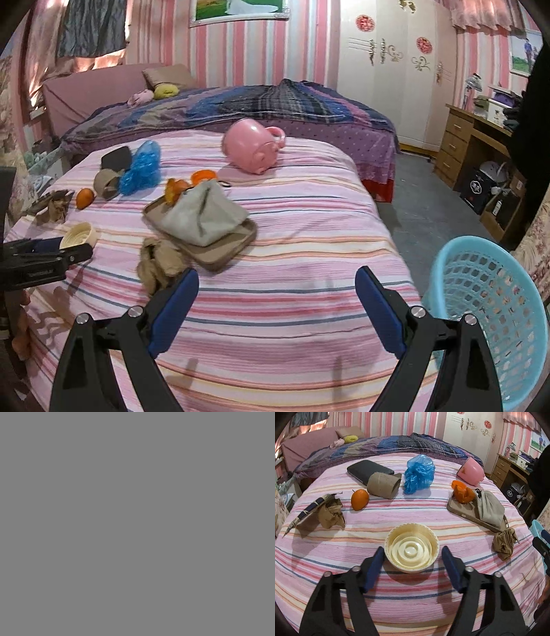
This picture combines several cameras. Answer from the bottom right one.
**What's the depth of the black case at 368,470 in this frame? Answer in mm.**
241

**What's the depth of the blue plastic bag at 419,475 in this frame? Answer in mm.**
192

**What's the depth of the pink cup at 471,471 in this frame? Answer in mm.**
242

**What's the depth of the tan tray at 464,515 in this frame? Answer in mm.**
172

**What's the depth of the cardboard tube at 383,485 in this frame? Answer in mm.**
175

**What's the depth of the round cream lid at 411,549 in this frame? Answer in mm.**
121

